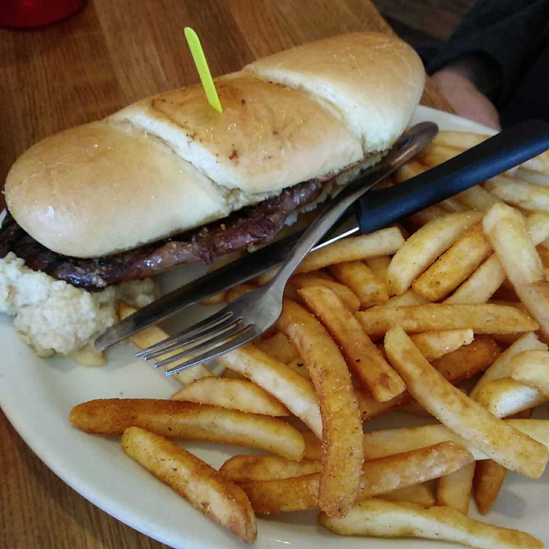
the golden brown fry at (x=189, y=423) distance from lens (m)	0.305
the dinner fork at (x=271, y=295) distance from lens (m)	0.338
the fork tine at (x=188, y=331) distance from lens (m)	0.337
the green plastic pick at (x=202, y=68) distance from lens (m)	0.328
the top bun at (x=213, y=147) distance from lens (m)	0.352
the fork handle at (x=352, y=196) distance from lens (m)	0.389
